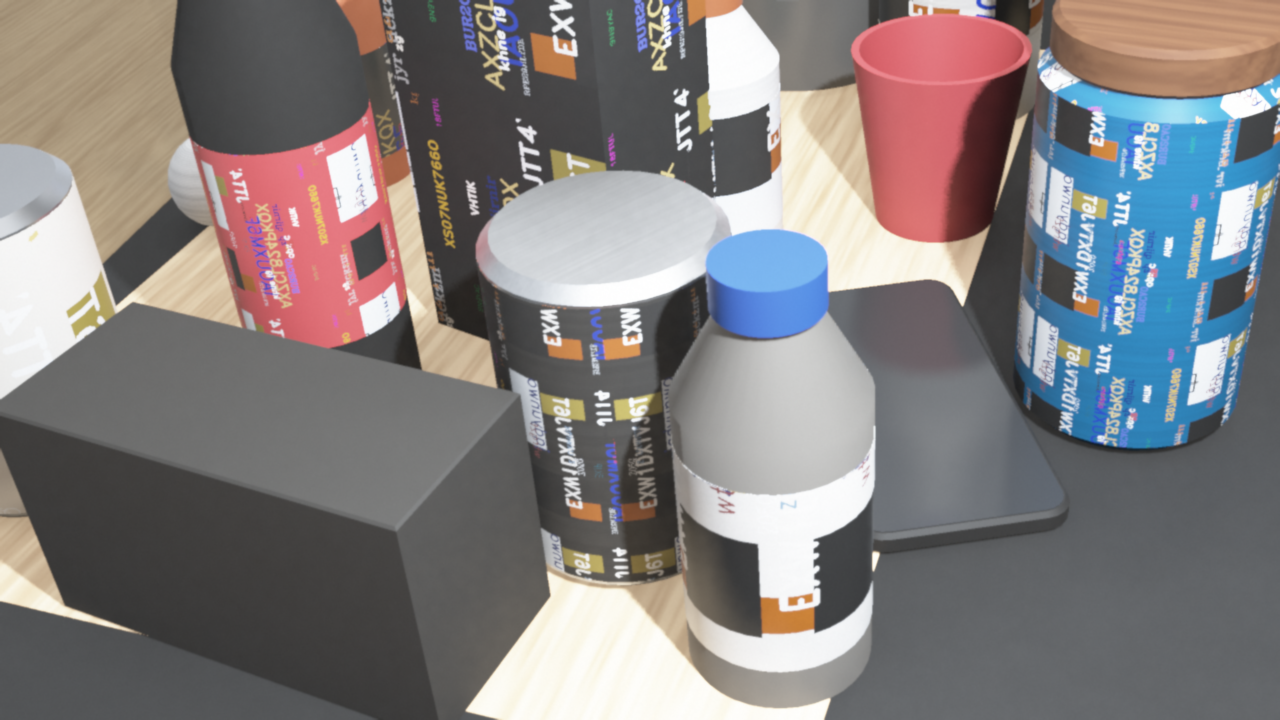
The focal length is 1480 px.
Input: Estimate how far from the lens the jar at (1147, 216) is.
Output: approximately 17.3 in
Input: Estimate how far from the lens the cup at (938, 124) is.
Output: approximately 22.7 in
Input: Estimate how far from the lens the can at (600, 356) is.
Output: approximately 16.0 in
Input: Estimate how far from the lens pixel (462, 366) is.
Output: approximately 22.4 in
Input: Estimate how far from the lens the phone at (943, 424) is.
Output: approximately 19.8 in
